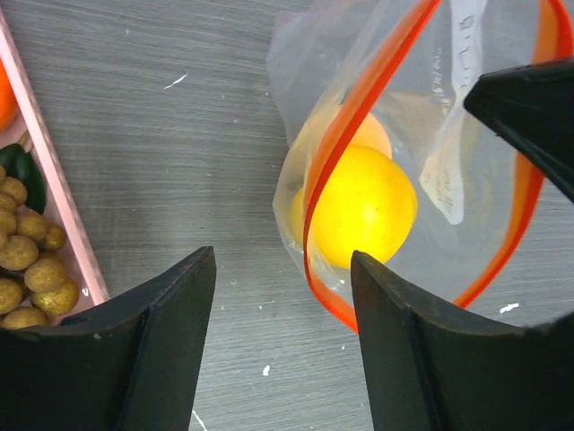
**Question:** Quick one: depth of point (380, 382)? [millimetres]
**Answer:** roughly 103 millimetres

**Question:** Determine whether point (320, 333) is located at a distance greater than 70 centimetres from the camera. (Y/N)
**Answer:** N

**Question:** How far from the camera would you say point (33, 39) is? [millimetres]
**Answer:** roughly 273 millimetres

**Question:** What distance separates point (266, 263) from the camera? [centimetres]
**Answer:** roughly 32.5 centimetres

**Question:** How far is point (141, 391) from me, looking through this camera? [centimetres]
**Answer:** roughly 7.4 centimetres

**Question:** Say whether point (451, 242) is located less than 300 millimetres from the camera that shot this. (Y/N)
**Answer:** N

